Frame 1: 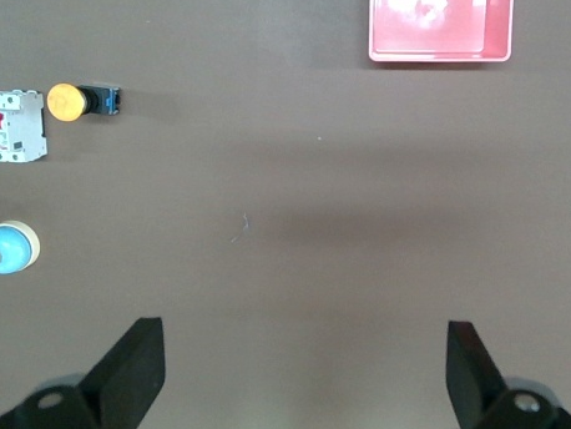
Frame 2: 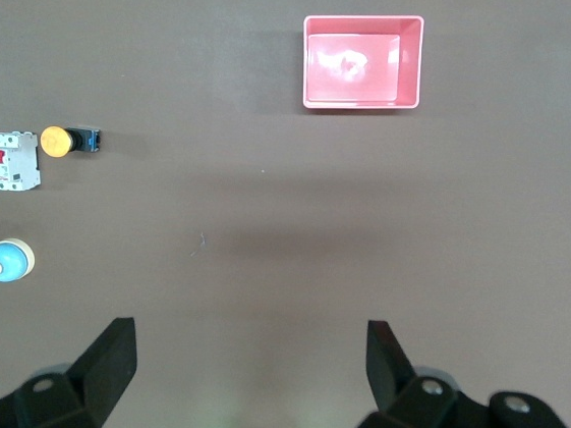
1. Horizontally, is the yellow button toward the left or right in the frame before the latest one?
Left
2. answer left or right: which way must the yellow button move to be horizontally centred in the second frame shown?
Right
